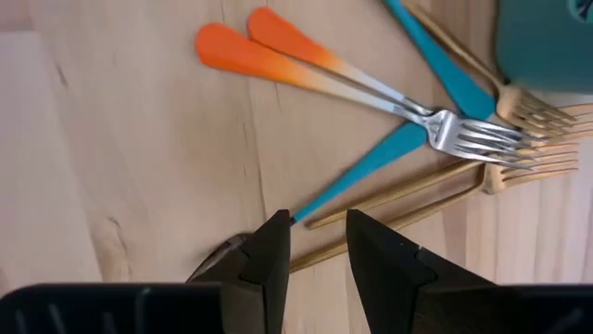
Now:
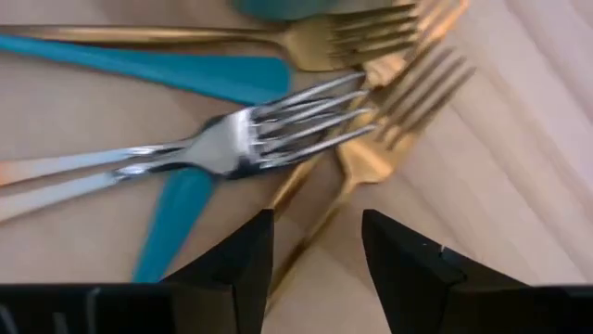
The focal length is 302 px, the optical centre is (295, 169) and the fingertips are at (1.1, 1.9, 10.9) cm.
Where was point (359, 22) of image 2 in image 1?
[534, 104]
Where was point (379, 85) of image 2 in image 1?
[523, 146]
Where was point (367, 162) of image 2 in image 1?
[491, 180]
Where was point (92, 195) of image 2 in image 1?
[366, 106]
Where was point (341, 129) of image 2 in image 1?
[494, 156]
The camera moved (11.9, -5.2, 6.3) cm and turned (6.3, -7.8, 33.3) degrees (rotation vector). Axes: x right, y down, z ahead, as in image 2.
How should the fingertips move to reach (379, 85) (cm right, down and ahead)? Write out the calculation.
Same point in image 1: (523, 146)
Lens distortion: small
Without the rotation = (523, 146) rotated by (-6.3, 7.8, -33.3) degrees = (538, 33)
Shift in x = 538 - 379 = 159 px
Pixels from centre = 538 - 295 = 243 px
Depth = (focal length × move right - pixels from centre × move ahead) / shift = (302 × 11.9 - 243 × 6.3) / 159 = (3593.8 - 1530.9) / 159 = 2062.9 / 159 = 13.0 cm
Right of the camera = (x - centre x) × depth / focal length = (379 - 295) × 13.0 / 302 = 3.6 cm
Down from the camera = (y - centre y) × depth / focal length = (85 - 169) × 13.0 / 302 = -3.6 cm
Offset = (right, down, depth) - fingertips = (3.6, -3.6, 13.0) - (1.1, 1.9, 10.9) = (2.5, -5.5, 2.1) cm
Between the fingers? no
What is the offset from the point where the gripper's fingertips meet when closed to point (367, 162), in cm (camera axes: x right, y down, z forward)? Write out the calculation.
Same point in image 1: (491, 180)
Lens distortion: small
Without the rotation = (491, 180) rotated by (-6.3, 7.8, -33.3) degrees = (531, 82)
Shift in x = 531 - 367 = 164 px
Pixels from centre = 531 - 295 = 236 px
Depth = (focal length × move right - pixels from centre × move ahead) / shift = (302 × 11.9 - 236 × 6.3) / 164 = (3593.8 - 1486.8) / 164 = 2107 / 164 = 12.8 cm
Right of the camera = (x - centre x) × depth / focal length = (367 - 295) × 12.8 / 302 = 3.1 cm
Down from the camera = (y - centre y) × depth / focal length = (162 - 169) × 12.8 / 302 = -0.3 cm
Offset = (right, down, depth) - fingertips = (3.1, -0.3, 12.8) - (1.1, 1.9, 10.9) = (2.0, -2.2, 1.9) cm
Between the fingers? no
